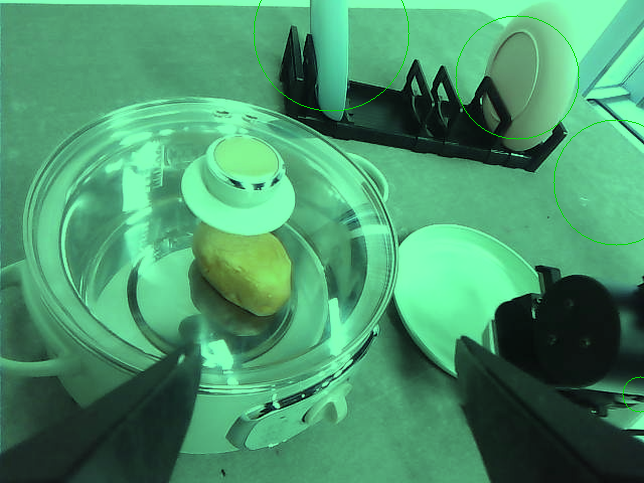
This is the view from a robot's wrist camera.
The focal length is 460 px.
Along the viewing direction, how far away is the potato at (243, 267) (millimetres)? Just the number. 339
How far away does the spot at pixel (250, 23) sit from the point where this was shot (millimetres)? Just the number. 753
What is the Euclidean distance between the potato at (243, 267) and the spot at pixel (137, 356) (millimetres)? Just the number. 108
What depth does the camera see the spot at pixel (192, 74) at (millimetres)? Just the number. 625
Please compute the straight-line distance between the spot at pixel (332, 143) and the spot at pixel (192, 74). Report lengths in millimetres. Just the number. 337
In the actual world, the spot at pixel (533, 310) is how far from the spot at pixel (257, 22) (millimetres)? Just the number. 667
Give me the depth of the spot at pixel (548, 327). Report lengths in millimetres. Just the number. 274
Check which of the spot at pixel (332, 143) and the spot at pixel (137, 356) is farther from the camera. spot at pixel (332, 143)
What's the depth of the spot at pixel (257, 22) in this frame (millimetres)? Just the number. 761
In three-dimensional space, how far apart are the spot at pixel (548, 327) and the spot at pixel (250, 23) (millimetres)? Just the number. 683
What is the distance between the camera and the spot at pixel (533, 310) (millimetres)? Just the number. 299
